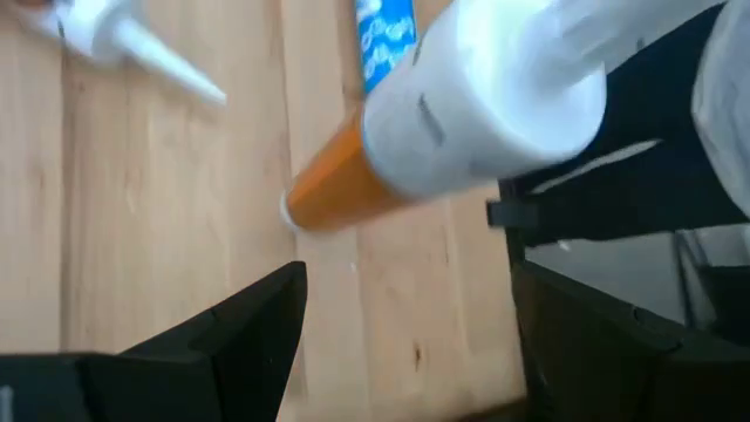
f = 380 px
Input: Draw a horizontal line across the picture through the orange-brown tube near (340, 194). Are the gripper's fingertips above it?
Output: nope
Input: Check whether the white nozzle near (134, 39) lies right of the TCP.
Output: nope
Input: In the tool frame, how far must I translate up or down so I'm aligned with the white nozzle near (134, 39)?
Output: up by 7.7 cm
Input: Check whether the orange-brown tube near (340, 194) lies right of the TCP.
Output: nope
